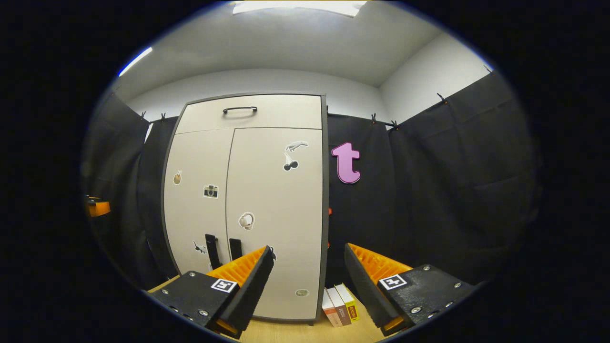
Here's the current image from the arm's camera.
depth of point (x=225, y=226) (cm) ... 34
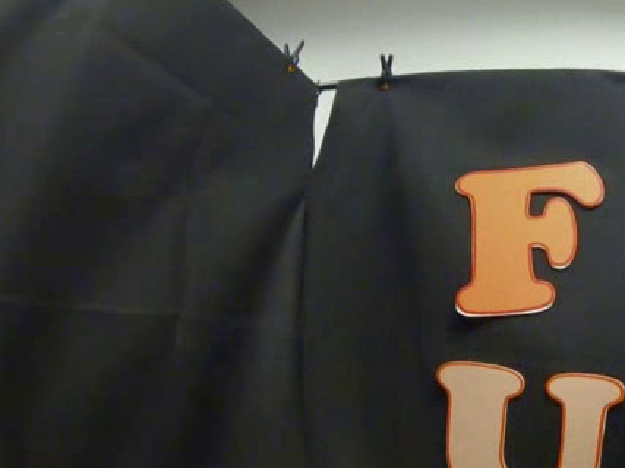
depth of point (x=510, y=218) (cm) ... 79
